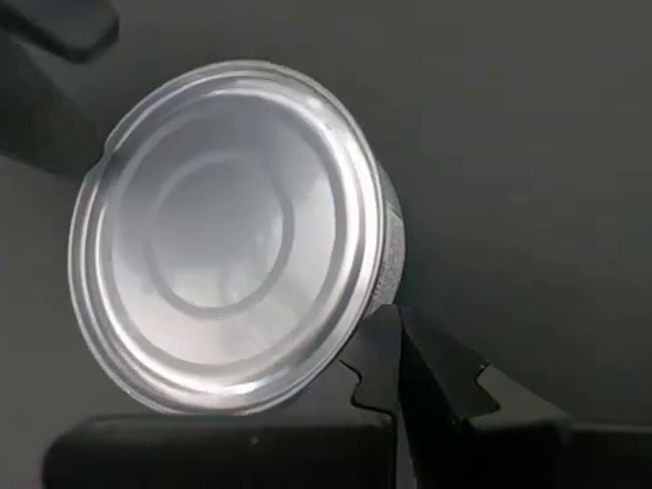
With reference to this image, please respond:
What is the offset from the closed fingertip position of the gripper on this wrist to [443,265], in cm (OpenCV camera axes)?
(1.5, -1.3, 1.4)

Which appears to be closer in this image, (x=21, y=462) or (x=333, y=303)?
(x=333, y=303)

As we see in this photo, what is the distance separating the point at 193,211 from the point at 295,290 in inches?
1.48

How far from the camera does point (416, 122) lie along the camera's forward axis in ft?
0.430

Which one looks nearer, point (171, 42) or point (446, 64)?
point (446, 64)

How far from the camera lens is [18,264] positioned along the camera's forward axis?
179 millimetres

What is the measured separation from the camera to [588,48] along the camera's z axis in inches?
4.59

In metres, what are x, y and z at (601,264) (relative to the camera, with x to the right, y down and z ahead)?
(0.071, 0.005, 0.108)

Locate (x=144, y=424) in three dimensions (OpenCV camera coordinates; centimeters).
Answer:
(-1.5, 1.4, 3.6)

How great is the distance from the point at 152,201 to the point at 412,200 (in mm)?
73

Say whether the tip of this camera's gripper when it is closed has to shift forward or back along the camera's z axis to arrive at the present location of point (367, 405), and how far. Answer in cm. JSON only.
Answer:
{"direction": "back", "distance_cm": 4.8}

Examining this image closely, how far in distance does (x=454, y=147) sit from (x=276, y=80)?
0.174 feet

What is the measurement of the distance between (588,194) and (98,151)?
137 mm

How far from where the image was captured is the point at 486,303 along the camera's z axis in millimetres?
116

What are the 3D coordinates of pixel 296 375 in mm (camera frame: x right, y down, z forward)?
(-7, 30, 103)

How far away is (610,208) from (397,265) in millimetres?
58

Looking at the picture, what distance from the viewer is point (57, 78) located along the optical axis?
0.188m

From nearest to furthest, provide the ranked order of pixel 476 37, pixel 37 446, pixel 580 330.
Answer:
pixel 580 330 → pixel 476 37 → pixel 37 446

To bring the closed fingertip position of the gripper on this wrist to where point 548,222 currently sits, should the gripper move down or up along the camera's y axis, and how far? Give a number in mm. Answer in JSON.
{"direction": "up", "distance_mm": 25}

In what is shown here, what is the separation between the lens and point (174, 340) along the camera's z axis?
0.373 feet

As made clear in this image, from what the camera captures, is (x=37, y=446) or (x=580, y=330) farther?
(x=37, y=446)

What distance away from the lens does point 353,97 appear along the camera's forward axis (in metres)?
0.140

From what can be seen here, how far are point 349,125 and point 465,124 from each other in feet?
0.129

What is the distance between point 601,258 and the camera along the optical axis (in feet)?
0.355

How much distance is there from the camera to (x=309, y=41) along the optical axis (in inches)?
5.85

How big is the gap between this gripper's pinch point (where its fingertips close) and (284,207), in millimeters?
41

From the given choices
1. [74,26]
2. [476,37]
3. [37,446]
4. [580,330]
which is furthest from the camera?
[37,446]
